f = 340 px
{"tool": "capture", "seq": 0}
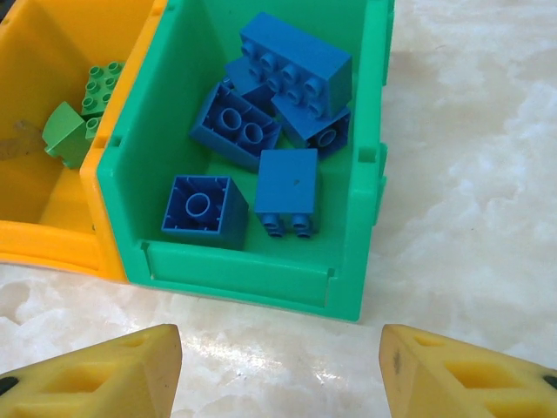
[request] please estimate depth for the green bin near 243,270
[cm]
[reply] 15.8cm
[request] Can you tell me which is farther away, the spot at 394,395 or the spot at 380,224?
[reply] the spot at 380,224
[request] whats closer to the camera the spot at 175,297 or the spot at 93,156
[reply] the spot at 93,156
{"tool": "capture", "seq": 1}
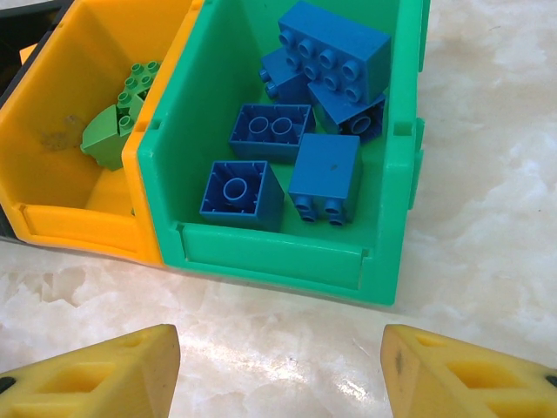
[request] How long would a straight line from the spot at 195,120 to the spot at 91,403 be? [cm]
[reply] 15.2cm
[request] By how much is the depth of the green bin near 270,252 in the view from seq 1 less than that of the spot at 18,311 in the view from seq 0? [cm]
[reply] 6.8cm
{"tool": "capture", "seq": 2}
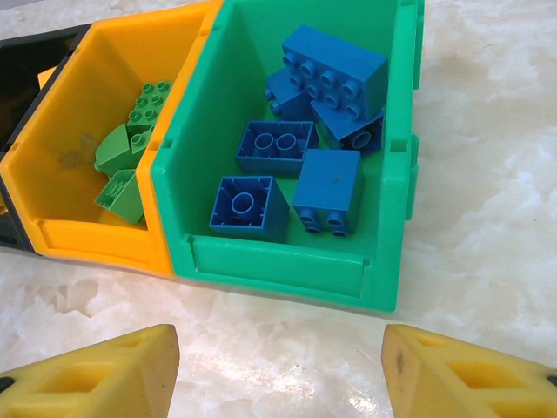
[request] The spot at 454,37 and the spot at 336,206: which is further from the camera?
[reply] the spot at 454,37
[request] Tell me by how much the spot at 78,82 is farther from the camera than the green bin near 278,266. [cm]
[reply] 8.4cm
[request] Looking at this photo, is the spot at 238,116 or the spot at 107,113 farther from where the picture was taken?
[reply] the spot at 107,113
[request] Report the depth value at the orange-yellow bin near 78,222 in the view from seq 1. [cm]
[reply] 20.0cm
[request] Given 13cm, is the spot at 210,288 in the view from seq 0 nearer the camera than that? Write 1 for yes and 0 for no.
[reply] 0
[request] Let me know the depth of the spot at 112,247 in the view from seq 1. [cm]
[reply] 19.8cm
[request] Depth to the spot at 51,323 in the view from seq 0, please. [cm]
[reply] 21.8cm
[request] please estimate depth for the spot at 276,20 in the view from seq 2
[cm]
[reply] 21.9cm
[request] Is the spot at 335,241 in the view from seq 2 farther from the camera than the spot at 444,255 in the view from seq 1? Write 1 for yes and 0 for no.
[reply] 1
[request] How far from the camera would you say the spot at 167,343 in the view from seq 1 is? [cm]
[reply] 8.5cm
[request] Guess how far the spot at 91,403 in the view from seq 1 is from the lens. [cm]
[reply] 5.6cm
